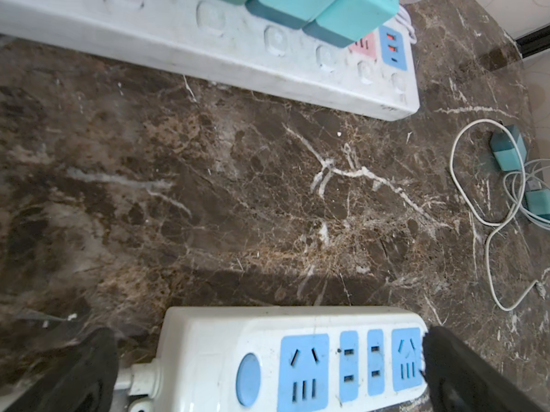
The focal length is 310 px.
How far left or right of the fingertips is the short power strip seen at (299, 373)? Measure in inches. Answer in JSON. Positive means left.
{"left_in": -0.6}
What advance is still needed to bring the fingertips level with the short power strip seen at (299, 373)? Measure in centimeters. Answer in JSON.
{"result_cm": 3.4}
